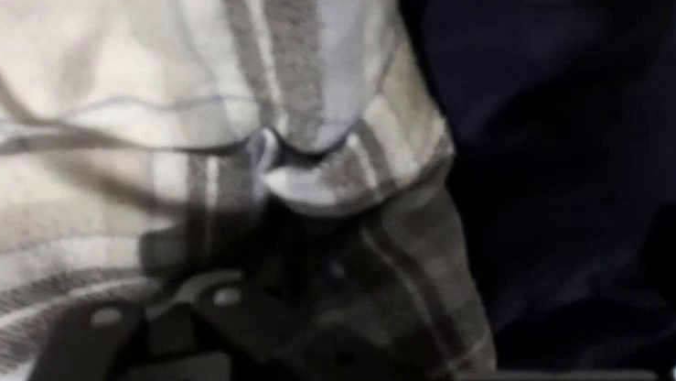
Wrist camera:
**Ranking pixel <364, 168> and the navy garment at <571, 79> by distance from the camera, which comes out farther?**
the navy garment at <571, 79>

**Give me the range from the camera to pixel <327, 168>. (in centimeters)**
Around 13.3 cm.

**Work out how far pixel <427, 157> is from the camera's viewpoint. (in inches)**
It's 5.5 in away.

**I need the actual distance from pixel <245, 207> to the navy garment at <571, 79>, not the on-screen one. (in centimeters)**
Approximately 8.3 cm.

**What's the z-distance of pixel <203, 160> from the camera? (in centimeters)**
Its depth is about 13.1 cm.

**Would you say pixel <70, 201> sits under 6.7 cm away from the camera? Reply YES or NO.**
NO

